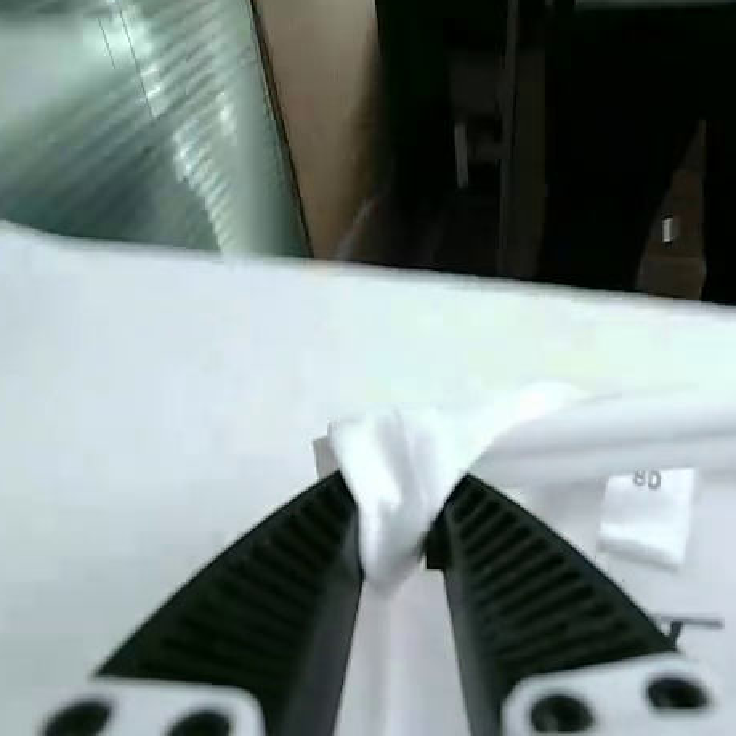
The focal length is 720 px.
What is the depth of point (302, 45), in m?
1.30
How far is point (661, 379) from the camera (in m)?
0.44
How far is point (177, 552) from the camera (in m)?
0.36
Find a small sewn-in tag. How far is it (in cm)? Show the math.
Pixel: (647, 510)
Edges: (602, 512), (690, 520)
Span in pixels = √((690 − 602)² + (520 − 512)²) = 88 px
True span ≈ 4.2 cm
Distance = focal length × true span ÷ span in pixels = 720 × 4.2 ÷ 88 = 34.4 cm
